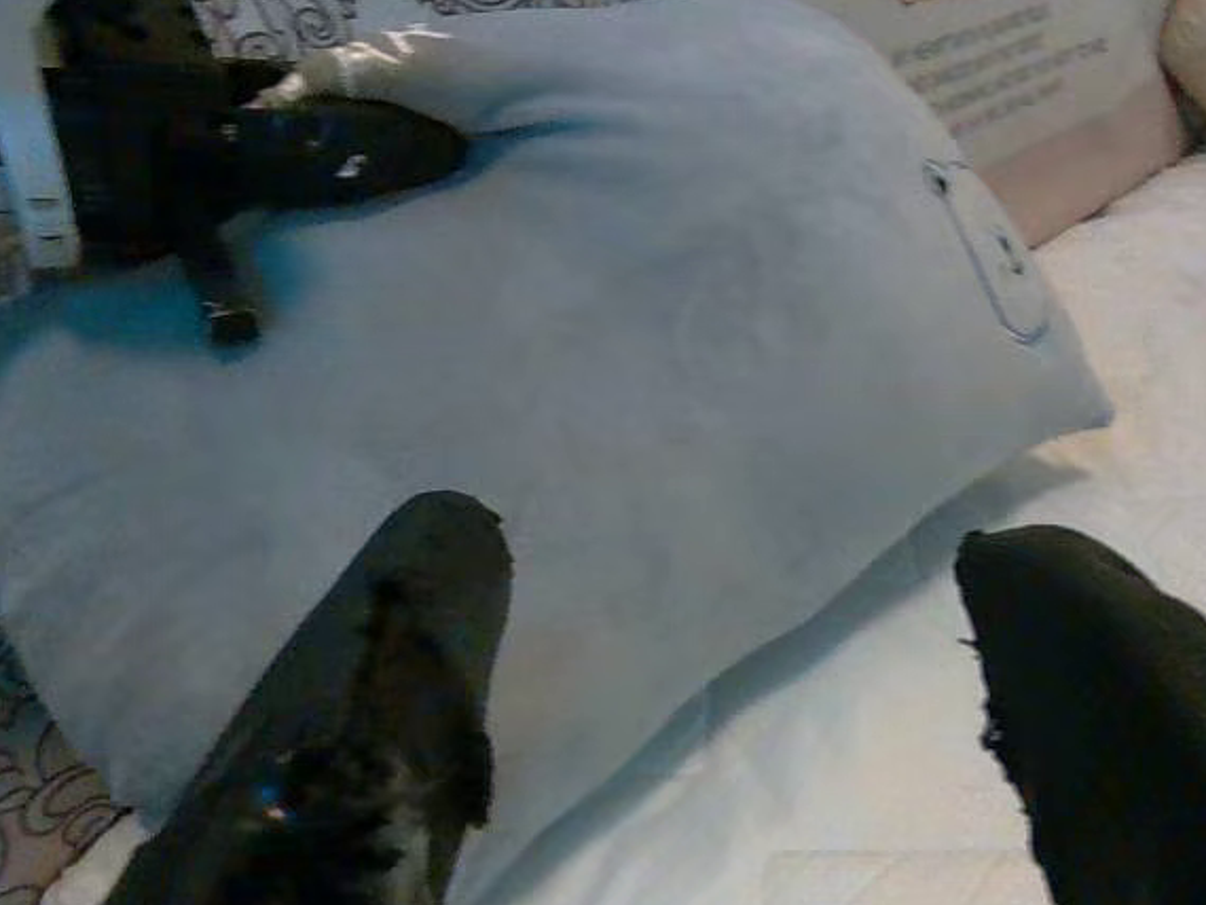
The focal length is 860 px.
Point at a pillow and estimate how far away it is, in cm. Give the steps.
Position in the image: (688, 373)
Endpoints: (58, 719), (911, 94)
Span in pixels = sqrt((911 - 58)**2 + (719 - 94)**2) = 1057 px
Physical span ~ 36.0 cm
Distance = focal length * physical span / span in pixels = 860 * 36.0 / 1057 = 29.3 cm
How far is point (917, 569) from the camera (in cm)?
37.5
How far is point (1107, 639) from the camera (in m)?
0.073
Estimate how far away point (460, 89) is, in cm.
25.6
